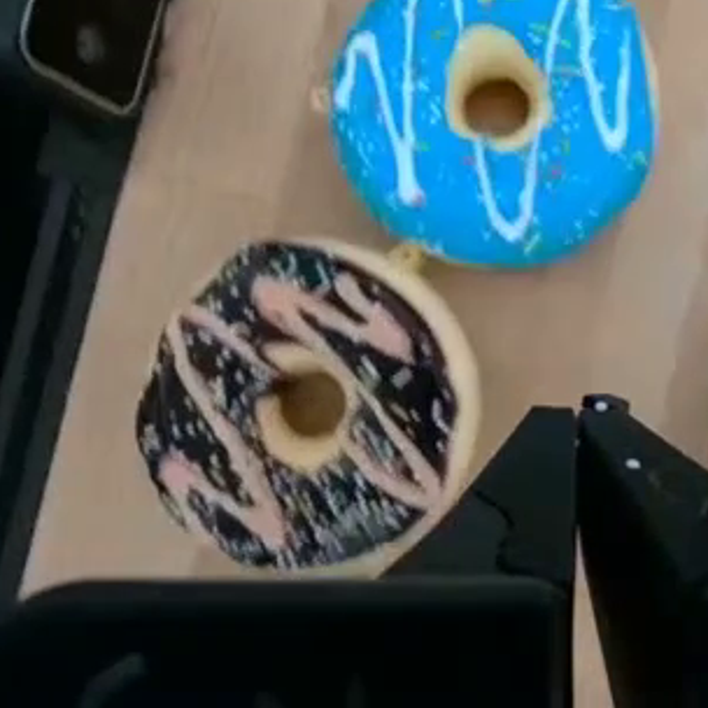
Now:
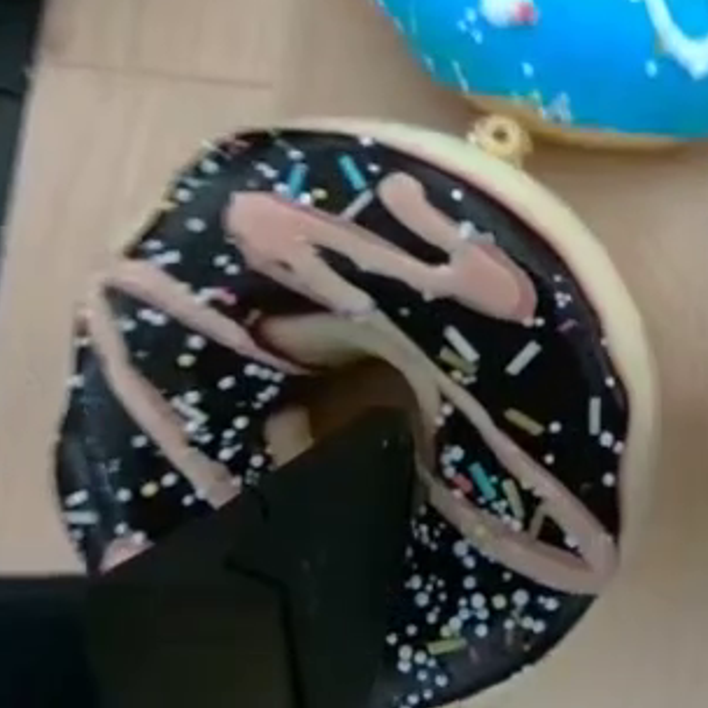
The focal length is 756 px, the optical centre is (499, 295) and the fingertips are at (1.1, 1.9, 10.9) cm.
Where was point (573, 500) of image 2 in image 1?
[420, 455]
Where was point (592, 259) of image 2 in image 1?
[446, 326]
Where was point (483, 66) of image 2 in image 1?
[397, 222]
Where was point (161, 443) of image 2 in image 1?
[199, 405]
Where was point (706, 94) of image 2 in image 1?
[515, 250]
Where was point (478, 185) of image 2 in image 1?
[387, 284]
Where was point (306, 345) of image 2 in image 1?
[286, 361]
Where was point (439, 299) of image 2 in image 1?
[360, 343]
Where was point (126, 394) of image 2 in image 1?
[184, 376]
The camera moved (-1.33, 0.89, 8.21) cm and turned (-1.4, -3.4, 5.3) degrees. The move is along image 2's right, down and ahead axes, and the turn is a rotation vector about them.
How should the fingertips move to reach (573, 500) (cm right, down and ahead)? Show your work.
Same point in image 1: (420, 455)
Lens distortion: small
Without the rotation = (420, 455) rotated by (1.4, 3.4, -5.3) degrees = (479, 440)
Parallax in x = 479 − 573 = -94 px
Pixels from centre = 479 − 499 = -20 px
Depth = (focal length × move right − pixels from centre × move ahead) / parallax = (756 × (-1.33) − (-20) × 8.21) / (-94) = (-1005.48 − (-164.2)) / (-94) = -841.28 / (-94) = 8.9 cm
Right of the camera = (x − centre x) × depth / focal length = (573 − 499) × 8.9 / 756 = 0.9 cm
Down from the camera = (y − centre y) × depth / focal length = (500 − 295) × 8.9 / 756 = 2.4 cm
From the fingertips = (right, down, depth) − fingertips = (0.9, 2.4, 8.9) − (1.1, 1.9, 10.9) = (-0.2, 0.5, -2.0) cm
Would closing now pinch that exact spot? yes
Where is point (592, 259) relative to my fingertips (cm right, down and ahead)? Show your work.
Same point in image 1: (446, 326)
Lens distortion: small
Without the rotation = (446, 326) rotated by (1.4, 3.4, -5.3) degrees = (493, 310)
Parallax in x = 493 − 592 = -99 px
Pixels from centre = 493 − 499 = -6 px
Depth = (focal length × move right − pixels from centre × move ahead) / parallax = (756 × (-1.33) − (-6) × 8.21) / (-99) = (-1005.48 − (-49.26)) / (-99) = -956.22 / (-99) = 9.7 cm
Right of the camera = (x − centre x) × depth / focal length = (592 − 499) × 9.7 / 756 = 1.2 cm
Down from the camera = (y − centre y) × depth / focal length = (259 − 295) × 9.7 / 756 = -0.5 cm
From the fingertips = (right, down, depth) − fingertips = (1.2, -0.5, 9.7) − (1.1, 1.9, 10.9) = (0.1, -2.4, -1.2) cm
Would closing now pinch that exact spot? no
